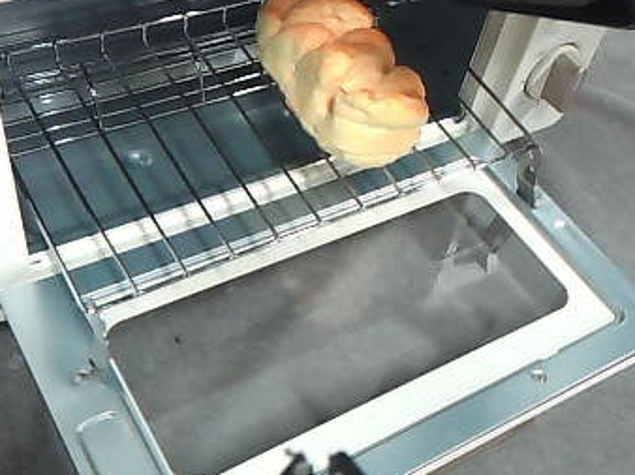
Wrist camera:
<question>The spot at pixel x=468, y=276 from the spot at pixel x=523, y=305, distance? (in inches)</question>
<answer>1.3 inches</answer>
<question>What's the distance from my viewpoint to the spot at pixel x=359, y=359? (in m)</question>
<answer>0.439 meters</answer>
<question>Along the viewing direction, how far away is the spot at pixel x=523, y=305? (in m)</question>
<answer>0.480 meters</answer>
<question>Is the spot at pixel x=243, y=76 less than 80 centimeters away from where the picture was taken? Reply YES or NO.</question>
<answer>YES</answer>
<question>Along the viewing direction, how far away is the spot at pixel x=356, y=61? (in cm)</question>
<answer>40.7 centimeters</answer>
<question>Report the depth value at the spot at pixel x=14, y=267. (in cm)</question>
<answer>37.3 centimeters</answer>
